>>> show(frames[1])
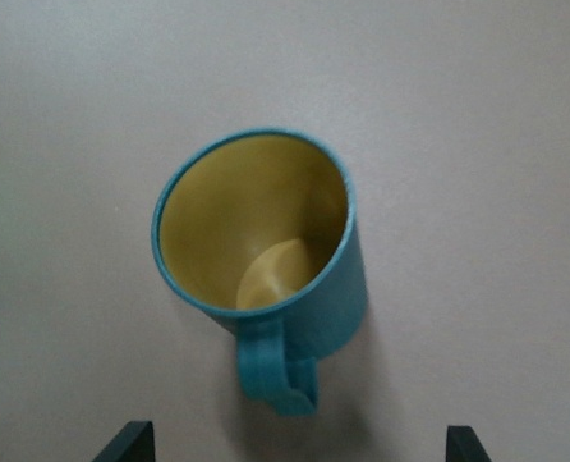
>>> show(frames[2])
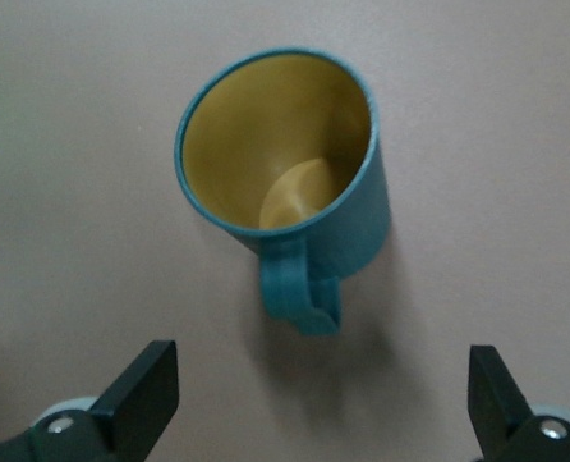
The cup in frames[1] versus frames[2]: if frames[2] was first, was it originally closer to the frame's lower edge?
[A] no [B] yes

[A] no

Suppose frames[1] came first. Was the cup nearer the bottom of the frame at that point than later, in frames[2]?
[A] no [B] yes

[B] yes

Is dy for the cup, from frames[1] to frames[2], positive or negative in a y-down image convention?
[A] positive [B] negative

[B] negative

